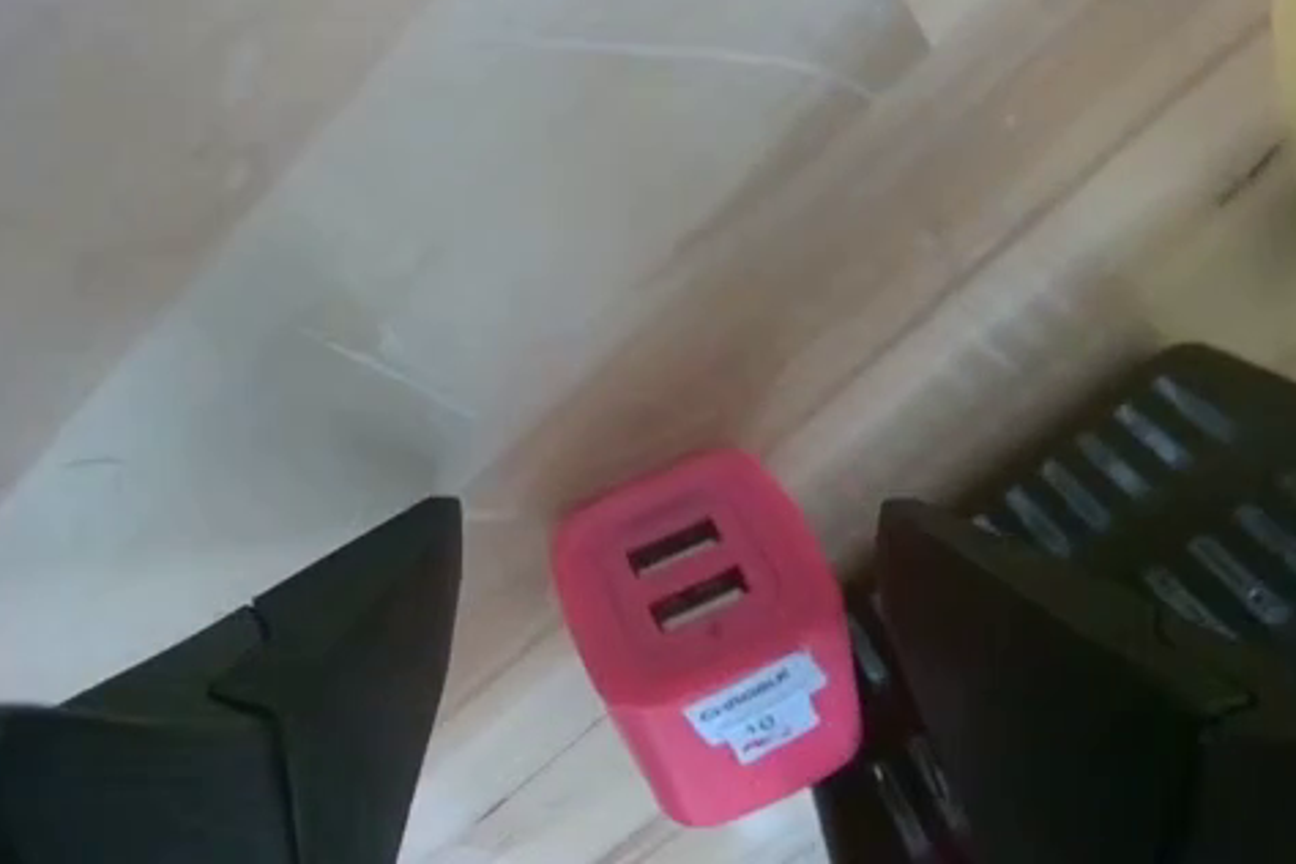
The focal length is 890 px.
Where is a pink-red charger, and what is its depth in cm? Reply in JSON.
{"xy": [695, 632], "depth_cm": 11.0}
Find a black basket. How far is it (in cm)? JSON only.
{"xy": [1160, 537], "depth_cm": 12.2}
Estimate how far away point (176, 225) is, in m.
0.083
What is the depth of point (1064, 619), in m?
0.072
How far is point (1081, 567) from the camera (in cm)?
12.8
